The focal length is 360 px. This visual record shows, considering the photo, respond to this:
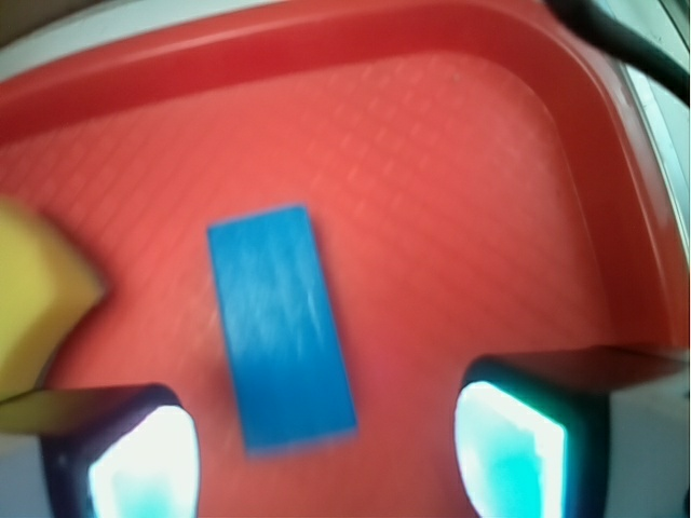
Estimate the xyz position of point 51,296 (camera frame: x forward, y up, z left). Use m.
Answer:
(0.094, -0.009, 0.077)

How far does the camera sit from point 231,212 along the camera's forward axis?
0.119 metres

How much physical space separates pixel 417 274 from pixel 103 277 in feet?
0.344

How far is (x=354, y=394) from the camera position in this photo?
4.34 inches

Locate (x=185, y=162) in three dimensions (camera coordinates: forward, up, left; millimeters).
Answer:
(122, 35, 50)

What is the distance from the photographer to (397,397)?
0.360 ft

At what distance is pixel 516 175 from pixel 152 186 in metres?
0.125

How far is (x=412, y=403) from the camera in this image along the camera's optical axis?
0.359 feet

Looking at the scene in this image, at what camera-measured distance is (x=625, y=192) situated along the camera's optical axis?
10.4cm

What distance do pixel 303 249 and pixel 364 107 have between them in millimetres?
59

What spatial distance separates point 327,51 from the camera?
0.122m

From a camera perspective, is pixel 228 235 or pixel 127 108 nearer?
pixel 228 235

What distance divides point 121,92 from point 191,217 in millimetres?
53

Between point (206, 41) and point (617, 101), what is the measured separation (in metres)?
0.135

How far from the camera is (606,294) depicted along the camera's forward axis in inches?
4.41

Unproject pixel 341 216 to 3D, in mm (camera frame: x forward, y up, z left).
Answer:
(118, 16, -4)

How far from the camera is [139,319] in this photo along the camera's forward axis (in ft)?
0.378

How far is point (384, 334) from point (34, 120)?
147 millimetres

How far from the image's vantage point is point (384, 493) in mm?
106
